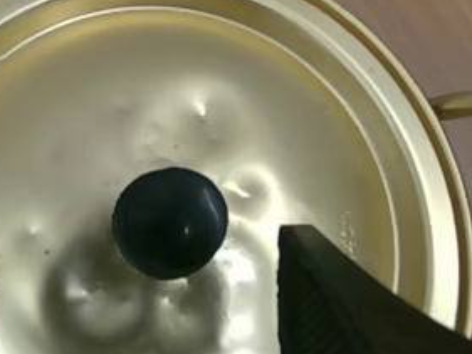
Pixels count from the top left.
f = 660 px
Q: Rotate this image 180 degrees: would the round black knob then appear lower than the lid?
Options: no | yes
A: no
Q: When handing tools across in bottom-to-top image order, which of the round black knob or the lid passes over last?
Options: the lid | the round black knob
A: the lid
